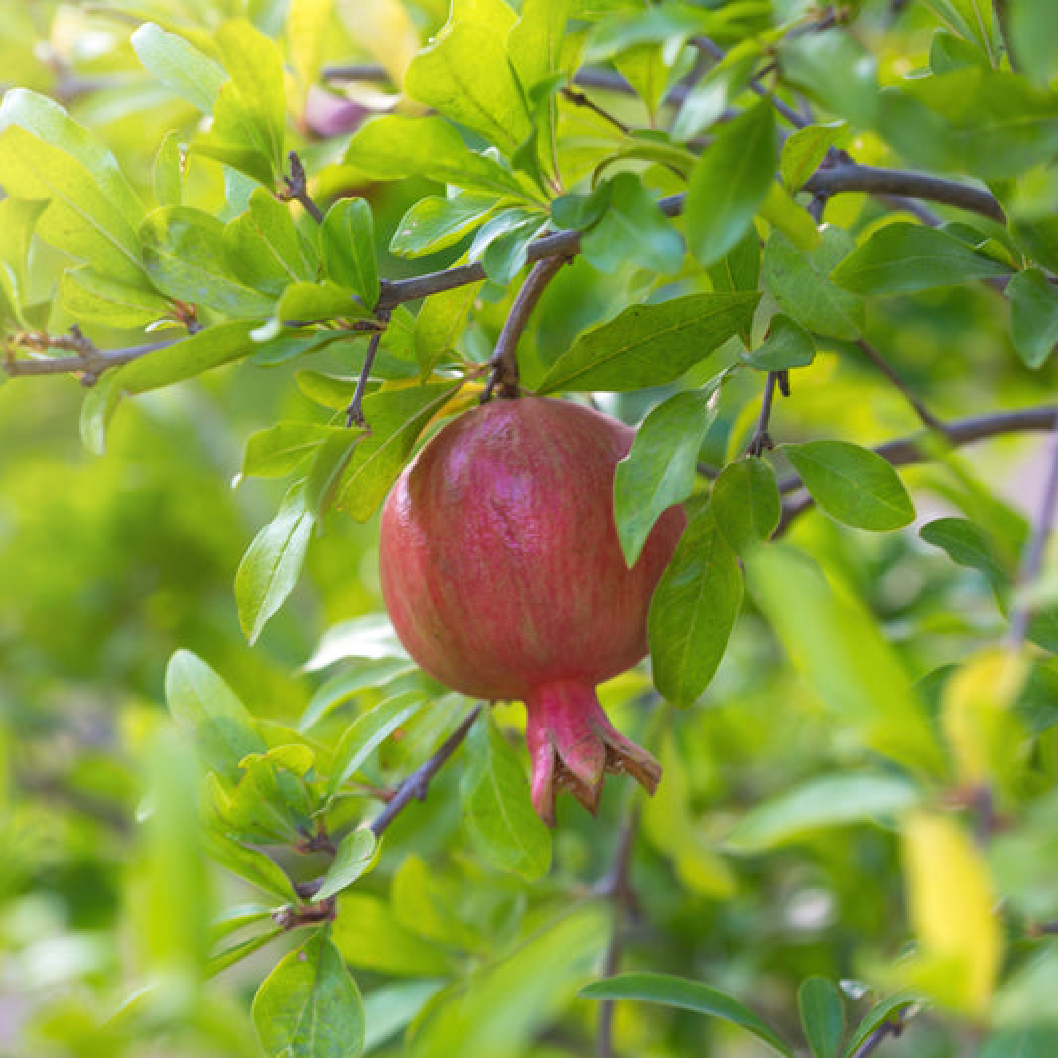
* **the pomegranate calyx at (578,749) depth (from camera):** 19.5 in.
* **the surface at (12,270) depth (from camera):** 20.4 in.
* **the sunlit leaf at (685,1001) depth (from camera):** 18.0 in.
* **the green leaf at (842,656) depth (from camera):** 13.7 in.
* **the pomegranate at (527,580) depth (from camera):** 18.6 in.
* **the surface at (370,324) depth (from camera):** 18.7 in.
